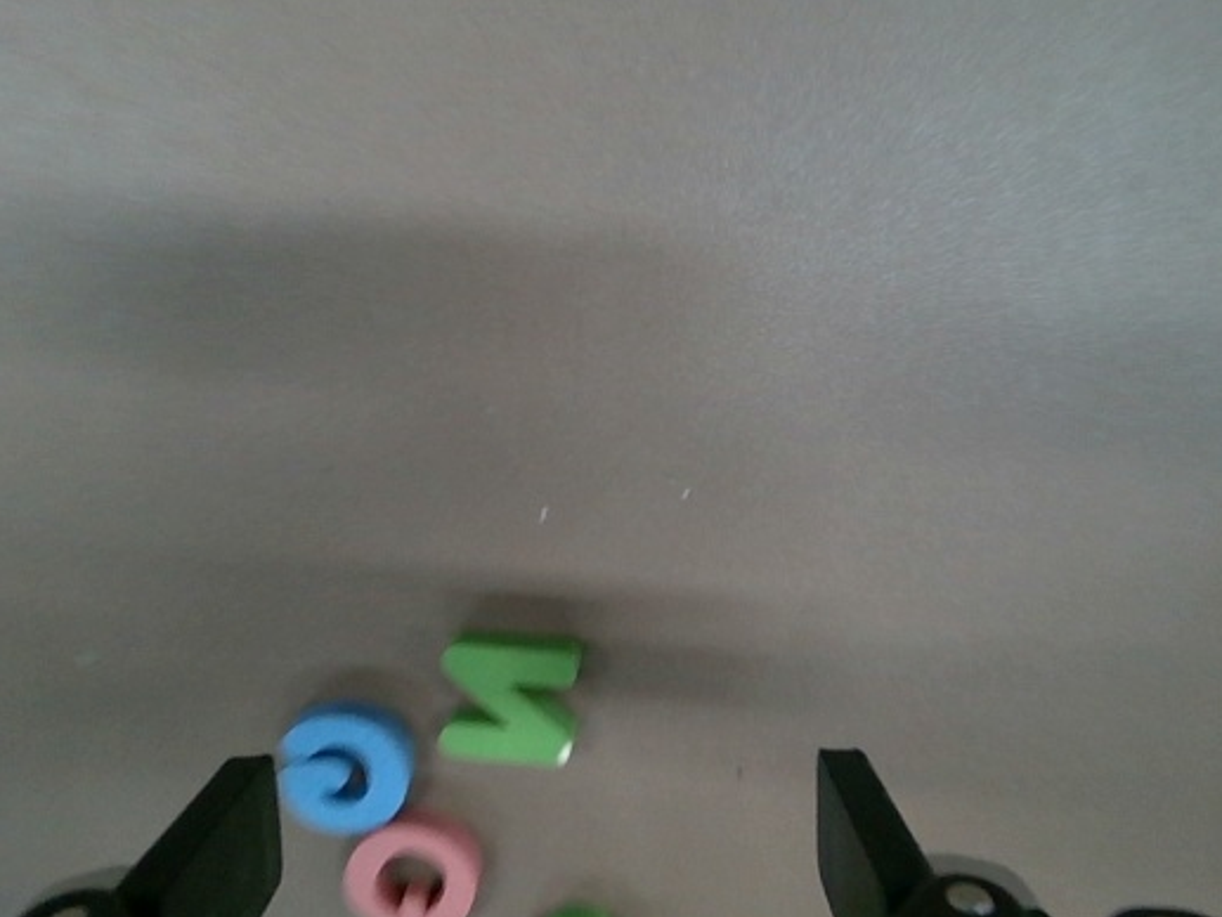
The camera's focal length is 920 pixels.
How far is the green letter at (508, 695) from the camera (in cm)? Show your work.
True size ≈ 3.1 cm
Endpoints: (503, 761), (514, 633)
Apparent size = √((514 - 503)² + (761 - 633)²) = 128 px
Distance = focal length · true size / apparent size = 920 · 3.1 / 128 = 22.3 cm
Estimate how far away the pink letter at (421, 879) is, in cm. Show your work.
True size ≈ 3.1 cm
Endpoints: (361, 843), (468, 908)
Apparent size = √((468 - 361)² + (908 - 843)²) = 125 px
Distance = focal length · true size / apparent size = 920 · 3.1 / 125 = 22.8 cm
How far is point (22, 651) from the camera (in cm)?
22.6
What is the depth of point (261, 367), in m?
0.208
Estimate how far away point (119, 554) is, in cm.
21.9
